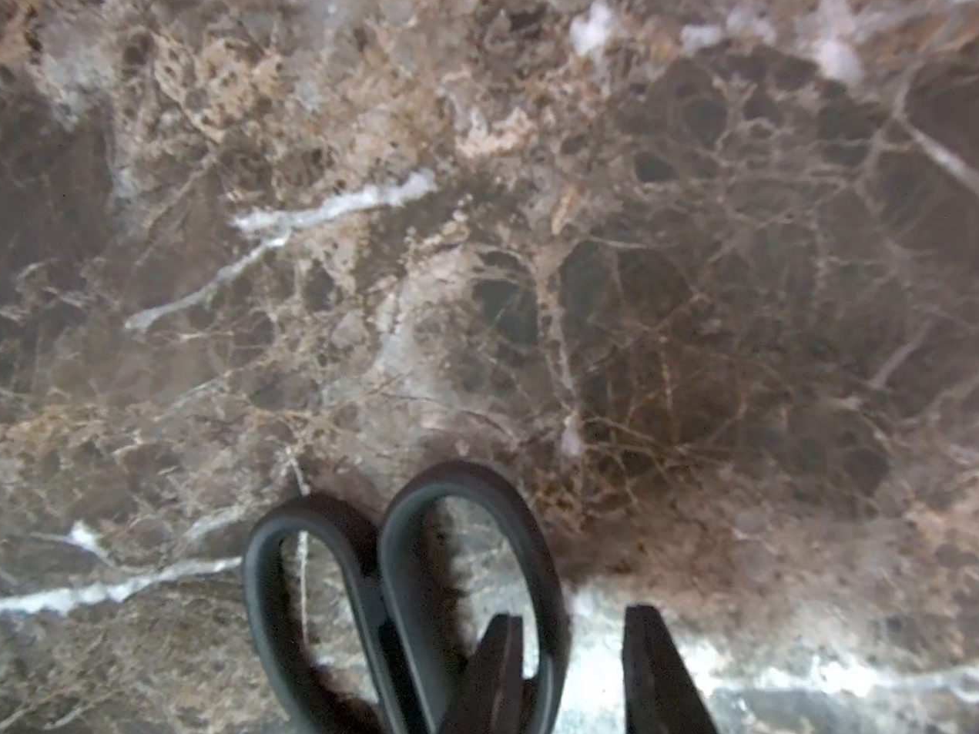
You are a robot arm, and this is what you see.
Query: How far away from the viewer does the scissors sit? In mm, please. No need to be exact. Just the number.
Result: 112
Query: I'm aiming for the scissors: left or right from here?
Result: left
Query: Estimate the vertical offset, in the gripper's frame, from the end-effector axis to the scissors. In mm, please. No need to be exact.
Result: down 20
